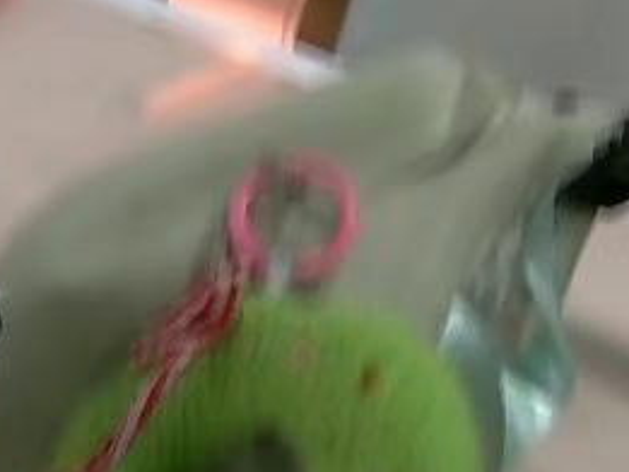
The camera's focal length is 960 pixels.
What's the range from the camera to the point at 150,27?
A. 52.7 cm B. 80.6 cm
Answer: B
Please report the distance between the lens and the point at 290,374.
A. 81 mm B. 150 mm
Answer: B
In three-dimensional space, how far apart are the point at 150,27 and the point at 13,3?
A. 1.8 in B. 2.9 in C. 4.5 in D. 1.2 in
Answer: C
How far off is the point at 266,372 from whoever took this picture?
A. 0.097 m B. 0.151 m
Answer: B
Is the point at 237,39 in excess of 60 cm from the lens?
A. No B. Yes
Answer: B
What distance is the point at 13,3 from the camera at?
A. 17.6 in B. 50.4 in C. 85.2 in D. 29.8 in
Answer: D
